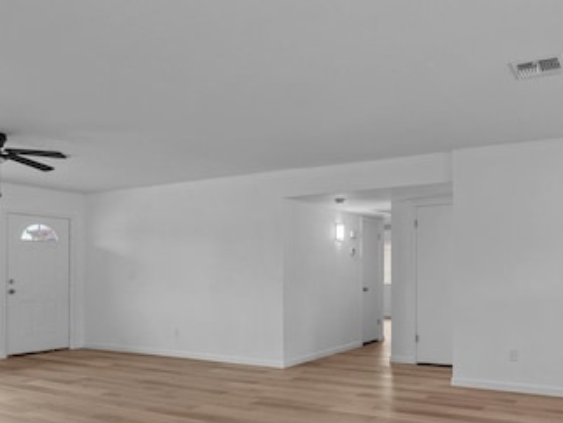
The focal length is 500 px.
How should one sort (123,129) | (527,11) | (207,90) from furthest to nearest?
(123,129)
(207,90)
(527,11)

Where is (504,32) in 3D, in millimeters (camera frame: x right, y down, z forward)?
(1231, -972, 2702)

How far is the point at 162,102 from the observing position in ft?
13.8

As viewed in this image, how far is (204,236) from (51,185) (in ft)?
8.31

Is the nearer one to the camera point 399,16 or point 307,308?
point 399,16

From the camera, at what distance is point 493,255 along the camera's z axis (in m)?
4.86

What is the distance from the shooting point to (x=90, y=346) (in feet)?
28.2

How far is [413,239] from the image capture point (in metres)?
6.53

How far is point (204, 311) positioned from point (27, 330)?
2.89m

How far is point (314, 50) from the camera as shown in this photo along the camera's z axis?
3.08m

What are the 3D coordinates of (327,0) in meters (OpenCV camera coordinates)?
(0.25, -1.00, 2.55)

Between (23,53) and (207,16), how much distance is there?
128cm

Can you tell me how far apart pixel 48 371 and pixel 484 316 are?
542cm

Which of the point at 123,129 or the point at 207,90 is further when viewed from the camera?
the point at 123,129

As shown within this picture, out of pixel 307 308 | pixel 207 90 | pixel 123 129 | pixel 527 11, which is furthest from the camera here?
pixel 307 308

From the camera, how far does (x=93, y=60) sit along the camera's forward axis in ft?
11.3

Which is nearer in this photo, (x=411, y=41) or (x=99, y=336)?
(x=411, y=41)

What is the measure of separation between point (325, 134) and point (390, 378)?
283cm

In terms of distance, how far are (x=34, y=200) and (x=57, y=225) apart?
52 centimetres

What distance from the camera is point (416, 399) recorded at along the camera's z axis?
4478 mm

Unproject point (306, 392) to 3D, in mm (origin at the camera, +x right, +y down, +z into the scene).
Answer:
(267, 1871, 4972)

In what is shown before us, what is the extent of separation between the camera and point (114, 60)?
3427mm

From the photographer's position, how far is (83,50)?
3.30 meters
